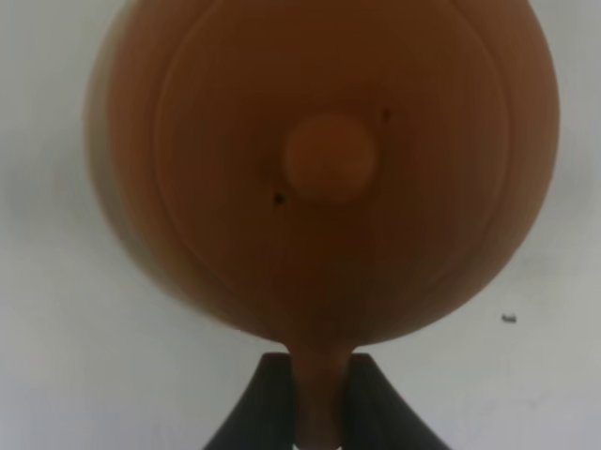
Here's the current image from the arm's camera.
The surface at (52, 102) has a depth from the camera of 5 in.
From the lens, the surface at (490, 305) is about 6 in away.
The camera is separated from the surface at (150, 418) by 6 in.
The camera sees the surface at (598, 395) at a depth of 6 in.
From the lens, the surface at (79, 344) is about 6 in away.
The distance from the camera to the surface at (65, 330) is 6 in.
The surface at (588, 317) is at a depth of 6 in.
